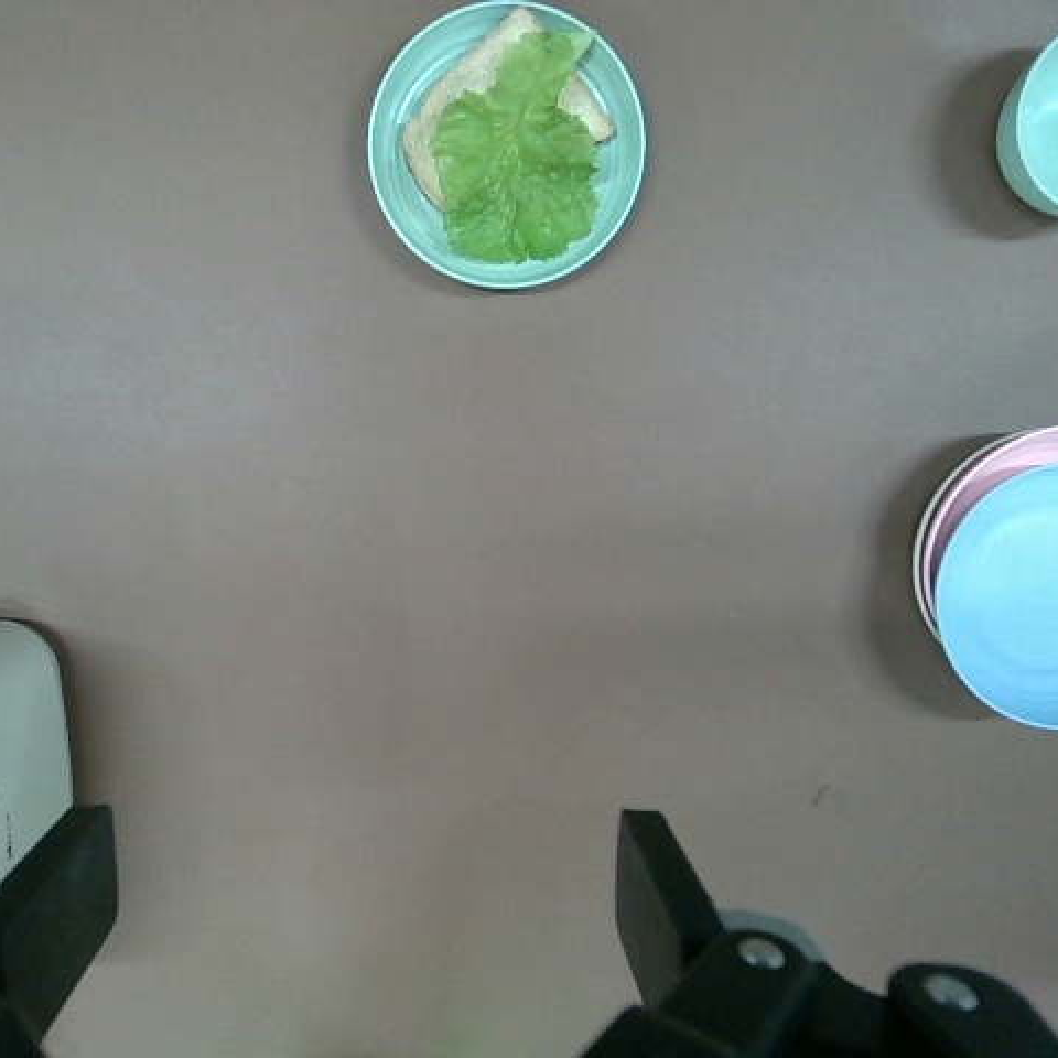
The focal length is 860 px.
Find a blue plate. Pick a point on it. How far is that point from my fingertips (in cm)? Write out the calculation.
Where the fingertips would meet: at (365, 861), depth ~ 16.4 cm
Blue plate: at (1026, 583), depth ~ 65.3 cm
Forward = object depth - fingertip depth = 65.3 - 16.4 = 48.9 cm
Right of the fingertips ~ 47.9 cm
Down from the fingertips ~ -2.8 cm
Straight-line distance = sqrt(forward**2 + right**2 + down**2) = sqrt(48.9**2 + 47.9**2 + (-2.8)**2) = 68.5 cm
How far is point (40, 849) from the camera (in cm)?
13.2
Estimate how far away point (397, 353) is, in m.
0.64
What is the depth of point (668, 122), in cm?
62.6
